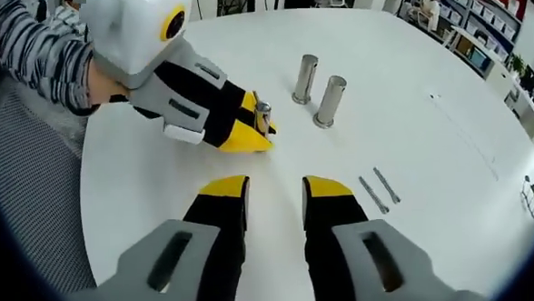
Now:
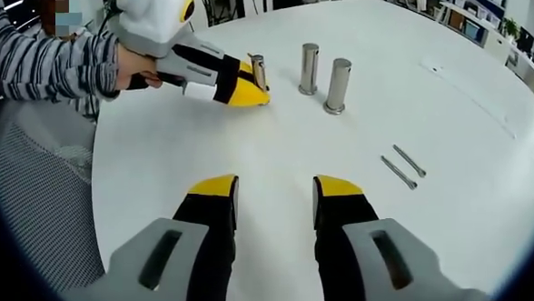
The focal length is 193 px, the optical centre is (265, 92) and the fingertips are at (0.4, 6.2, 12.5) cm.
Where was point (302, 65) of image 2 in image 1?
[300, 74]
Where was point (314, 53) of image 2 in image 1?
[313, 65]
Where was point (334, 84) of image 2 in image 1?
[326, 99]
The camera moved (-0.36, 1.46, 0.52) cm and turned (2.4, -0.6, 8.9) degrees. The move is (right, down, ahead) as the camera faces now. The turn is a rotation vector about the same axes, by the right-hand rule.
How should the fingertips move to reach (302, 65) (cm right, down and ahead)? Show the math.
Same point in image 1: (300, 74)
Lens distortion: small
Without the rotation = (300, 74) rotated by (-2.4, 0.6, -8.9) degrees = (299, 77)
Parallax in y = 77 − 65 = 12 px
Pixels from centre = 77 − 92 = -15 px
Depth = (focal length × move down − pixels from centre × move ahead) / parallax = (193 × 1.46 − (-15) × 0.52) / 12 = (281.78 − (-7.8)) / 12 = 289.58 / 12 = 24.1 cm
Right of the camera ≈ 4.8 cm
Down from the camera ≈ -3.5 cm
From the fingertips = (right, down, depth) − fingertips = (4.8, -3.5, 24.1) − (0.4, 6.2, 12.5) = (4.4, -9.7, 11.6) cm
Is that point where the fingertips would close? no
